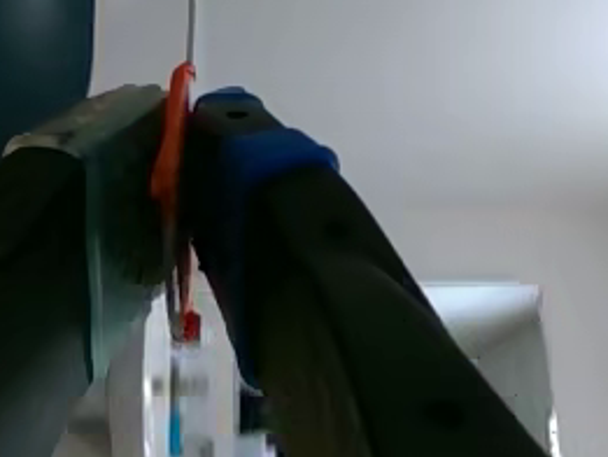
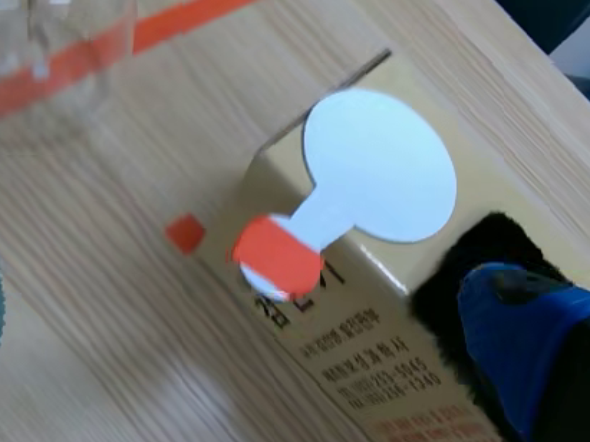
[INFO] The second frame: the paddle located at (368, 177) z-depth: 22 centimetres
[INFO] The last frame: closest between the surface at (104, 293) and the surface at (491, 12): The surface at (104, 293)
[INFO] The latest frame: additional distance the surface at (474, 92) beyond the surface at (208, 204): 13 centimetres
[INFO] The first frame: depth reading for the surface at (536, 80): 197 centimetres
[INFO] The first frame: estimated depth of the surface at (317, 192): 10 centimetres
